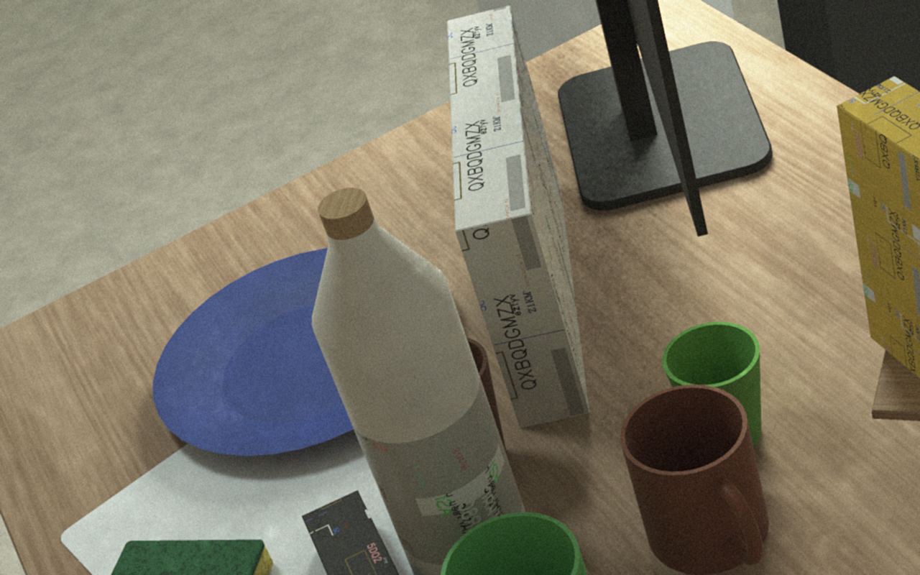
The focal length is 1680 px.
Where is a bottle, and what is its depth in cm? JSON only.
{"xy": [408, 384], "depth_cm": 102.3}
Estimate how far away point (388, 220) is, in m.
1.527
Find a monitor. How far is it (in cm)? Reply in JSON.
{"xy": [632, 129], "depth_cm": 149.8}
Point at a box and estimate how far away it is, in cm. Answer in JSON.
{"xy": [513, 219], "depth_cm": 114.8}
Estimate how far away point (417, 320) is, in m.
1.007
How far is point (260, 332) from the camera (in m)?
1.438
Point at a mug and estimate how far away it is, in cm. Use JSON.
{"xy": [704, 499], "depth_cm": 106.6}
